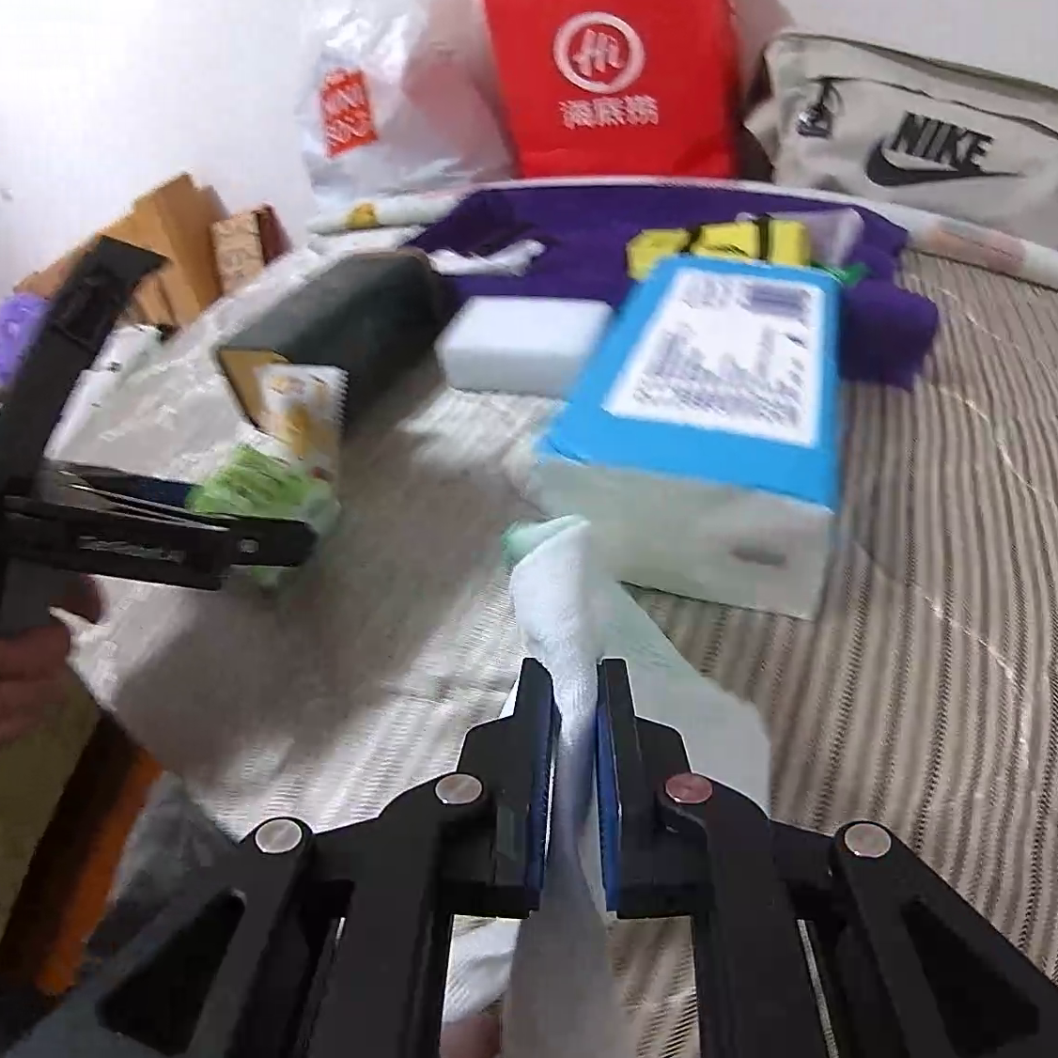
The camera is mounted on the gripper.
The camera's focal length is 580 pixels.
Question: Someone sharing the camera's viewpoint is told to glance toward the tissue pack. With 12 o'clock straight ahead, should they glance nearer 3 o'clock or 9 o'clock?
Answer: 3 o'clock

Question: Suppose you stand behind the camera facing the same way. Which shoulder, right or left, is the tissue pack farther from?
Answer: left

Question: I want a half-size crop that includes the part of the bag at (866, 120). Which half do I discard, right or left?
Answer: left

